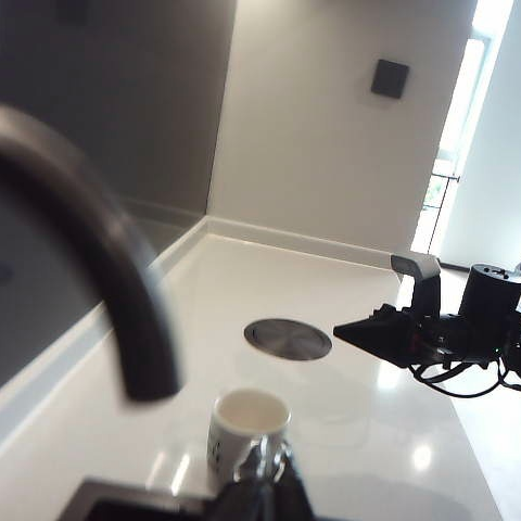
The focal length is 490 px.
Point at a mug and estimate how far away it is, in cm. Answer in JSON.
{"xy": [249, 423], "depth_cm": 55.2}
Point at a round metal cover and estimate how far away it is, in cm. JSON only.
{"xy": [280, 337], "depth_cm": 90.3}
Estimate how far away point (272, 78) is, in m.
1.253
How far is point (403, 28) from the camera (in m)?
1.216
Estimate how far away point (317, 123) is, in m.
1.285
